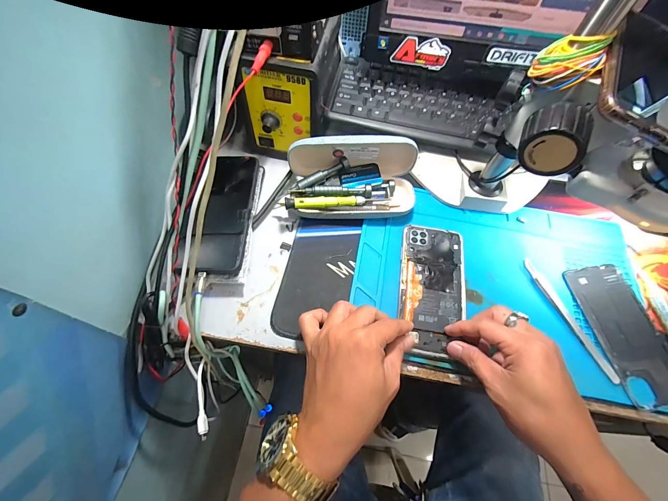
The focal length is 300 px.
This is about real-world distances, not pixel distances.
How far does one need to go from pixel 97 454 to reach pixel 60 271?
0.20 meters

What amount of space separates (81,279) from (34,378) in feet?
0.26

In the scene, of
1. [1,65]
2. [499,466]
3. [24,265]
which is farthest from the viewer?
[499,466]

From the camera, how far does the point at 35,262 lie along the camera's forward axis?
0.724ft

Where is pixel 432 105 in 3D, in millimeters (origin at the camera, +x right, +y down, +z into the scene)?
(138, -202, 423)

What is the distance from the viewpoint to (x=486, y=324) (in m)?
0.28

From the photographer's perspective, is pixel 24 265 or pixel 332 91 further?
pixel 332 91

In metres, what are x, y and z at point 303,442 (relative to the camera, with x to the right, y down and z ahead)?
(-0.023, 0.145, 0.229)

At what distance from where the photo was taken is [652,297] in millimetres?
353

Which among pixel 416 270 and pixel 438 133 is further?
pixel 438 133

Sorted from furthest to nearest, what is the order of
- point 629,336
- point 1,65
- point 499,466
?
1. point 499,466
2. point 629,336
3. point 1,65

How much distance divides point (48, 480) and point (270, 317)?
0.741 ft

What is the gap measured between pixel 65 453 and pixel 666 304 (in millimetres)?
632

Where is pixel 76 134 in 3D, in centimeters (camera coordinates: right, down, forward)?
(-20.2, -9.1, 23.8)

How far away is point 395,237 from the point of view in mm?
387

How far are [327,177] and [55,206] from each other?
0.889 feet

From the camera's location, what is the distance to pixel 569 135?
24.4 cm

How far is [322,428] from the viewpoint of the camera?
0.23 metres

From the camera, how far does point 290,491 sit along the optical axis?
0.723ft

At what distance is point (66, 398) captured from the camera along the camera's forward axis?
0.27 meters

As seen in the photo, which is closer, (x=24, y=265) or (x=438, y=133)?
(x=24, y=265)

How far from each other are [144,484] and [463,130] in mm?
640

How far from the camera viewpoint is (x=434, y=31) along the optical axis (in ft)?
1.20
